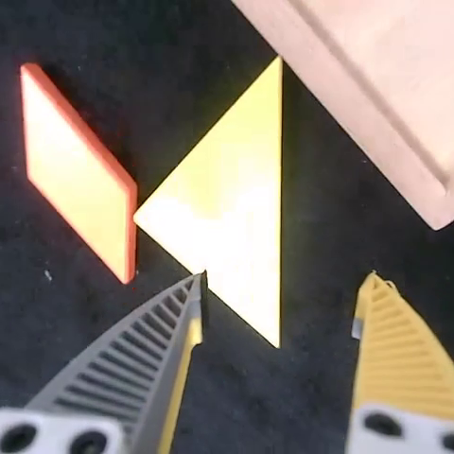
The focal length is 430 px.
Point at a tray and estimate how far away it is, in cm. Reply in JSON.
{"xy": [391, 142], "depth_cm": 13.2}
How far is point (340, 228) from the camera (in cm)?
14.7
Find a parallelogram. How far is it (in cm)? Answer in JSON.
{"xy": [78, 169], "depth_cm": 14.6}
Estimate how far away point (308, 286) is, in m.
0.155
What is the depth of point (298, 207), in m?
0.145
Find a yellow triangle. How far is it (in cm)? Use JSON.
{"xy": [229, 212], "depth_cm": 14.6}
